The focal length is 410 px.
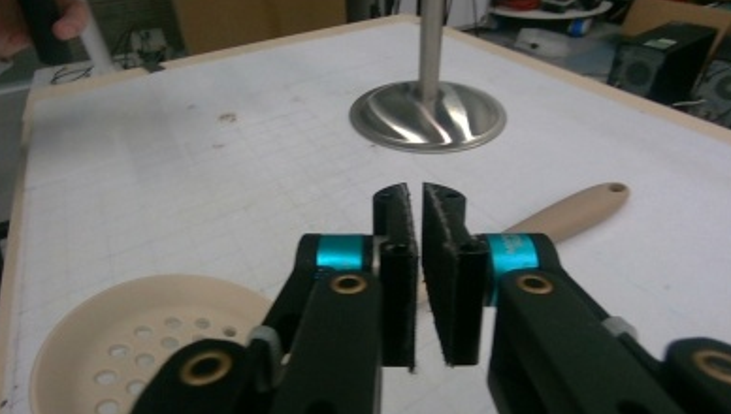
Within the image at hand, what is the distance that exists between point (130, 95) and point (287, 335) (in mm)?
487

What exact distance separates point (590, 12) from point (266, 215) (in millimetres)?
3072

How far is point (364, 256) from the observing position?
3.13 inches

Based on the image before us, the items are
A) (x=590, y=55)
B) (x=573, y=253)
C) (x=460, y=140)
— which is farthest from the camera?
(x=590, y=55)

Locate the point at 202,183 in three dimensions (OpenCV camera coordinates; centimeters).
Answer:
(-12.5, -1.8, 31.7)

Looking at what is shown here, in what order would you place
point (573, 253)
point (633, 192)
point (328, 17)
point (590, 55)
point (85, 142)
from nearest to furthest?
point (573, 253), point (633, 192), point (85, 142), point (328, 17), point (590, 55)

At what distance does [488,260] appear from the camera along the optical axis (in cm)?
7.5

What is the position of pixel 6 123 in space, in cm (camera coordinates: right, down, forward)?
(-161.3, -37.8, 185.6)

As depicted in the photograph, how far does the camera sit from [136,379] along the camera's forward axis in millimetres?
158

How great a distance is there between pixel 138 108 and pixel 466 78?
14.04 inches

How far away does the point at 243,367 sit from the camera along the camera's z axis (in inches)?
2.10

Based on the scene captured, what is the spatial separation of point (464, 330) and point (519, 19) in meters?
3.18

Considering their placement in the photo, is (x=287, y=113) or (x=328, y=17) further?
(x=328, y=17)

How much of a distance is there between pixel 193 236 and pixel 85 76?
218.1cm

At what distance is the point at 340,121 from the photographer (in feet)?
1.27

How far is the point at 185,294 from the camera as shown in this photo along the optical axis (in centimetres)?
19.0

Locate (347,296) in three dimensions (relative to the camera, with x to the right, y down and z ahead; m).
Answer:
(-0.003, 0.014, 0.062)

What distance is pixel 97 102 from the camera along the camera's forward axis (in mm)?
450

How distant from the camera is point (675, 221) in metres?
0.26

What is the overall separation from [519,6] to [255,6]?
71.82 inches

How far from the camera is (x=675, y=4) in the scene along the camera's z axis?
2.09 m

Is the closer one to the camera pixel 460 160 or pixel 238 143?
pixel 460 160

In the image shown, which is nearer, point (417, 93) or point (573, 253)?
point (573, 253)
